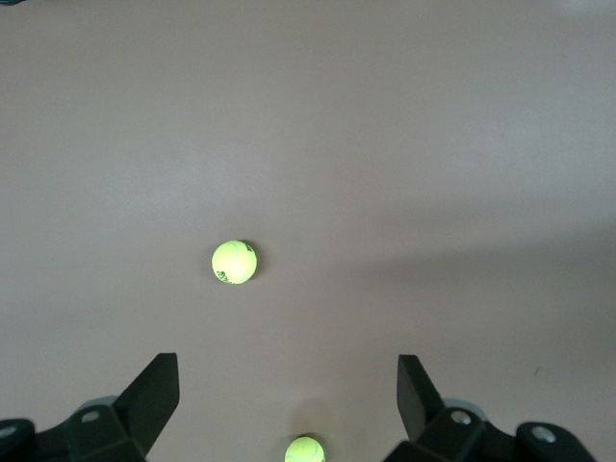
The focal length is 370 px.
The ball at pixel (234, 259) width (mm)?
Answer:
That'd be about 68 mm.
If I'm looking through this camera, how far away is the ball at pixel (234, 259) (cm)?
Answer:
Around 57 cm.
